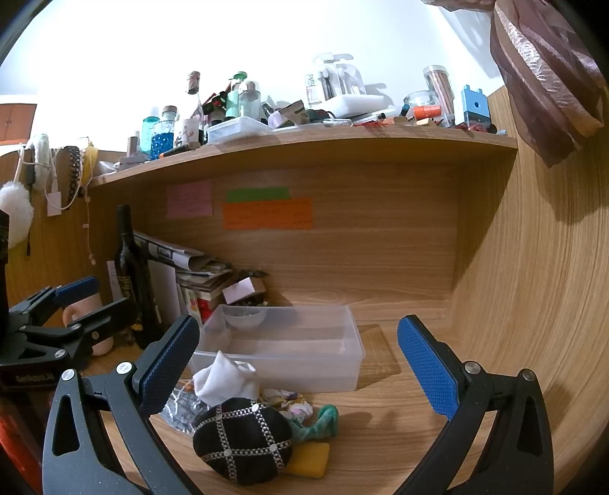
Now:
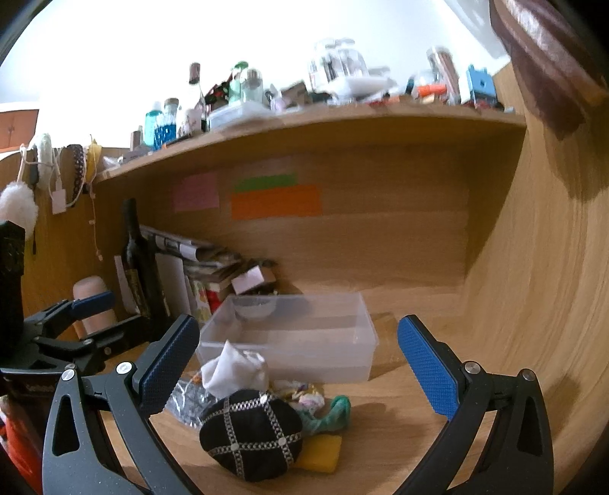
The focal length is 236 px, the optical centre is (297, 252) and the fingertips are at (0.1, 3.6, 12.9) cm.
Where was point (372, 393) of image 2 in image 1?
[358, 402]
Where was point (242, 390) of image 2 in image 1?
[234, 398]
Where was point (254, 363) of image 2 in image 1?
[244, 373]
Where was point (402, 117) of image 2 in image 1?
[395, 138]
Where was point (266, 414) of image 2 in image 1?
[257, 421]
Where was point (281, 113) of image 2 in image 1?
[278, 130]
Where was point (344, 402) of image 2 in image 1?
[332, 411]
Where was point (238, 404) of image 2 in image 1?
[230, 412]
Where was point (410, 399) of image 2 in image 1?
[395, 409]
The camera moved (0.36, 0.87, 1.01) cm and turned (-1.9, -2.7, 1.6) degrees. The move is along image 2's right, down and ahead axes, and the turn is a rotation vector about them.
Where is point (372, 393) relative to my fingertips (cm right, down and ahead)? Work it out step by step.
Same point in image 1: (358, 402)
Lens distortion: too large to triangulate
Depth by eye ≈ 26.8 cm
Right of the camera ≈ 10.2 cm
Down from the camera ≈ 19.2 cm
From the fingertips = (right, down, depth) - fingertips = (10.2, 19.2, 26.8) - (0.1, 3.6, 12.9) = (10.1, 15.6, 13.9) cm
Would closing now pinch that exact spot? no
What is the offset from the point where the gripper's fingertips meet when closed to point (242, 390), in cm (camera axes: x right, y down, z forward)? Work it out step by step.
Same point in image 1: (234, 398)
Lens distortion: too large to triangulate
Depth by eye ≈ 21.9 cm
Right of the camera ≈ -6.0 cm
Down from the camera ≈ 15.1 cm
From the fingertips = (right, down, depth) - fingertips = (-6.0, 15.1, 21.9) - (0.1, 3.6, 12.9) = (-6.1, 11.5, 9.0) cm
Would closing now pinch that exact spot? no
